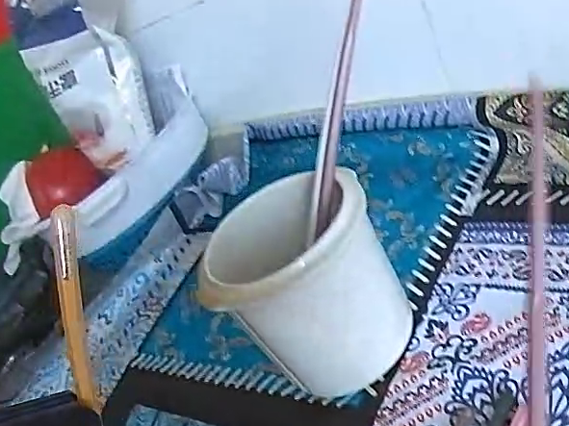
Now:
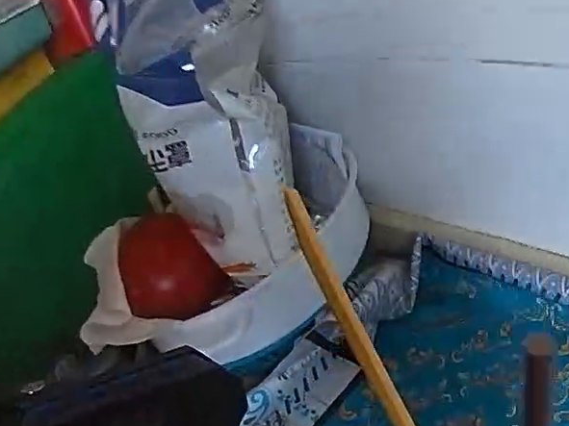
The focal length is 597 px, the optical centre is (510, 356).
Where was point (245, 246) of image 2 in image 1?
[118, 136]
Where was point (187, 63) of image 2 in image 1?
[75, 6]
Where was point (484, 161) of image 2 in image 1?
[278, 50]
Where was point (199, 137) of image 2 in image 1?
[83, 63]
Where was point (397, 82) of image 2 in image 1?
[212, 15]
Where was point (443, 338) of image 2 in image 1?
hidden
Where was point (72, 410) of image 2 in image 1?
on the gripper
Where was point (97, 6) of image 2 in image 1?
out of view
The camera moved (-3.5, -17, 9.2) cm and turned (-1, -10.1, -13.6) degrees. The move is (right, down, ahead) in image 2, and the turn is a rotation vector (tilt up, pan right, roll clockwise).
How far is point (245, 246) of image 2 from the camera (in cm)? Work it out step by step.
Match in image 1: (118, 136)
Lens distortion: too large to triangulate
Estimated depth ≈ 30.8 cm
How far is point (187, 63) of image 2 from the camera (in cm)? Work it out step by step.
Match in image 1: (75, 6)
Lens distortion: too large to triangulate
Estimated depth ≈ 21.9 cm
